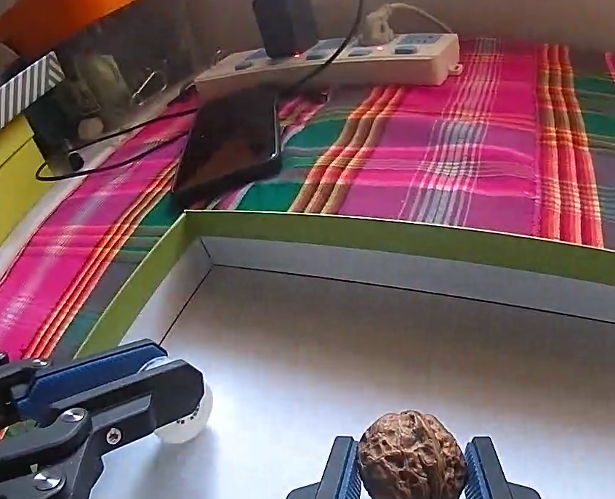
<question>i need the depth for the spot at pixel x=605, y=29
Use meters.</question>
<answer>0.342 meters</answer>
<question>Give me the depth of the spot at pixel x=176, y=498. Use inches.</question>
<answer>5.2 inches</answer>
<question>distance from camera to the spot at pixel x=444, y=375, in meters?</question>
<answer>0.137 meters</answer>
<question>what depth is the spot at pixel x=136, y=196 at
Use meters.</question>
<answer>0.312 meters</answer>
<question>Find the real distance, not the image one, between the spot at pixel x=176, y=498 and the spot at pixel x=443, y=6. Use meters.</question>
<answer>0.479 meters</answer>
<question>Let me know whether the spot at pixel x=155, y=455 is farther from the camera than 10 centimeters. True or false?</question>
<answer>True</answer>
